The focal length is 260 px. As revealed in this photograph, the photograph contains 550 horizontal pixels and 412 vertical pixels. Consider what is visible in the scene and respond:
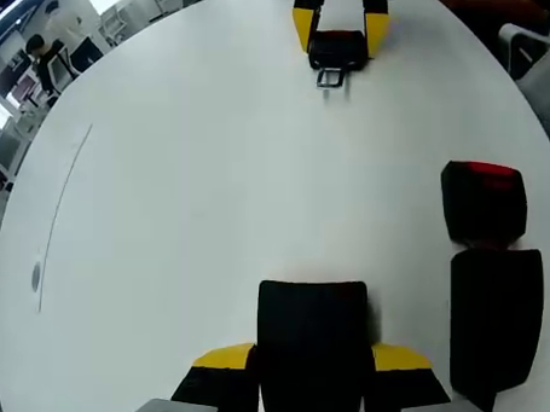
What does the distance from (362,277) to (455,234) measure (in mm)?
59

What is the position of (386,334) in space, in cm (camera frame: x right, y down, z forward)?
(5.9, 7.0, 11.7)

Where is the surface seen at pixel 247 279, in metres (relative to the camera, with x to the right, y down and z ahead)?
(-0.018, 0.045, 0.154)

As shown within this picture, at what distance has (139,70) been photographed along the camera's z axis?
35.9 centimetres

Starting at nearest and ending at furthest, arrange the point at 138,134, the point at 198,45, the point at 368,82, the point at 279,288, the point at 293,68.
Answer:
the point at 279,288
the point at 368,82
the point at 293,68
the point at 138,134
the point at 198,45

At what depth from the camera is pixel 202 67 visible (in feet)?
0.92

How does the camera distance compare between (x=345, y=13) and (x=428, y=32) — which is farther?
(x=345, y=13)

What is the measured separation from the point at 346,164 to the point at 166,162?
15.9cm

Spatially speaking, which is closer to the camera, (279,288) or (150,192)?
(279,288)

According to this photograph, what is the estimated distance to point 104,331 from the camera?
172 millimetres

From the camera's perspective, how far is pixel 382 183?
15.4 cm

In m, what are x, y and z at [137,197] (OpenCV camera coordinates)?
(-0.130, -0.009, 0.216)

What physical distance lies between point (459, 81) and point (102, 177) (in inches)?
15.38

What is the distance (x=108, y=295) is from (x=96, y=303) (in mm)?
23

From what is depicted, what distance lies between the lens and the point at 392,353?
0.08 metres

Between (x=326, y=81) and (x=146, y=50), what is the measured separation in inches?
16.75

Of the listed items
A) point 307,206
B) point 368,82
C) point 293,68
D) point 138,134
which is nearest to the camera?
point 307,206

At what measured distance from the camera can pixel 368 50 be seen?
196mm

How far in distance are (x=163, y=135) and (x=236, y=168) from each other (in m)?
0.11

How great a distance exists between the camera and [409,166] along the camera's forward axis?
0.503 ft

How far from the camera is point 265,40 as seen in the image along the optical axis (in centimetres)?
26.9

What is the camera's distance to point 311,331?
0.326 feet

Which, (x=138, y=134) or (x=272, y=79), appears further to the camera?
(x=138, y=134)
